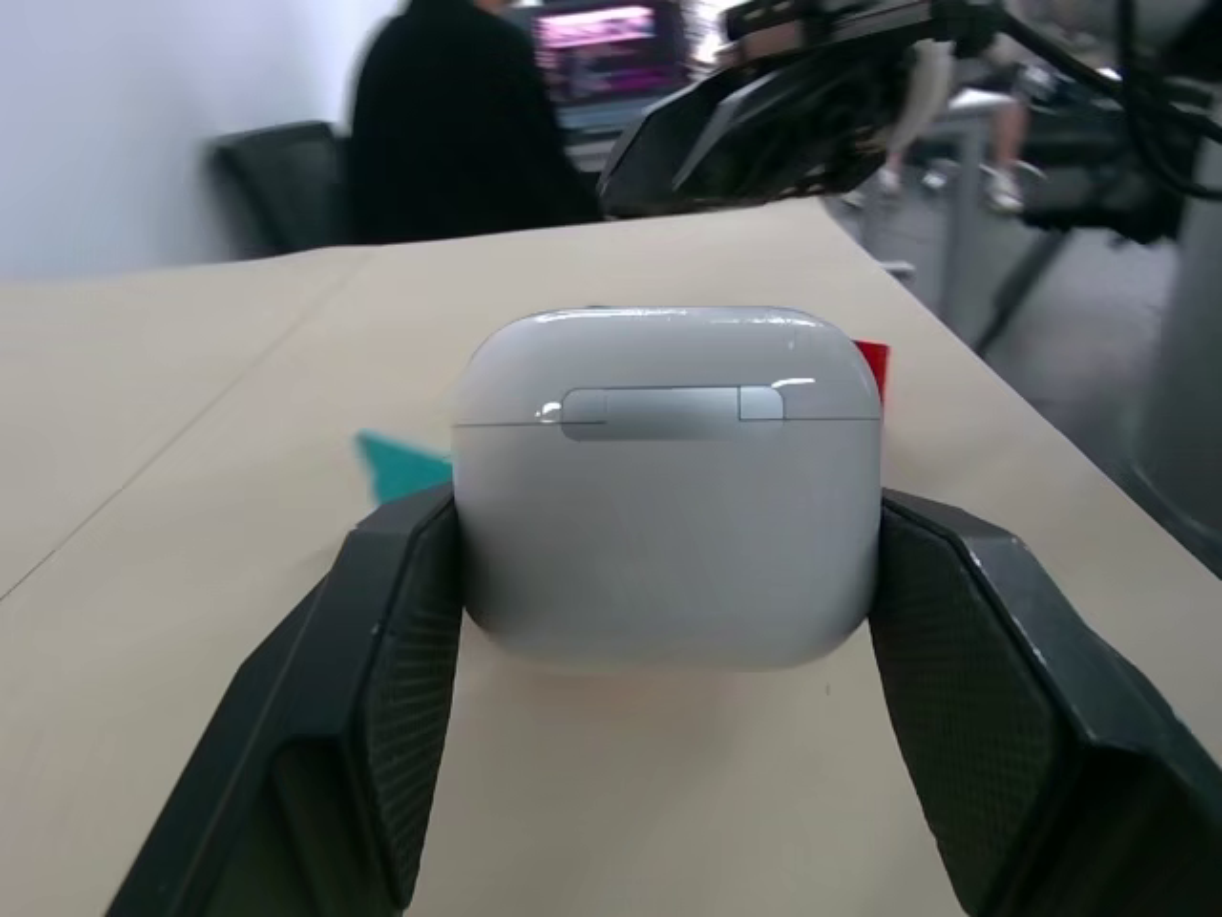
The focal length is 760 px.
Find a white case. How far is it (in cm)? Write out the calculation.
Position in the image: (669, 488)
Edges: (455, 488), (879, 488)
Span in pixels = 879 - 455 = 424 px
Actual span ≈ 4.9 cm
Depth = focal length · actual span / span in pixels = 760 · 4.9 / 424 = 8.8 cm
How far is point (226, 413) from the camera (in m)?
0.43
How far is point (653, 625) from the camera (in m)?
0.09
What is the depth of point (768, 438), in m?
0.08
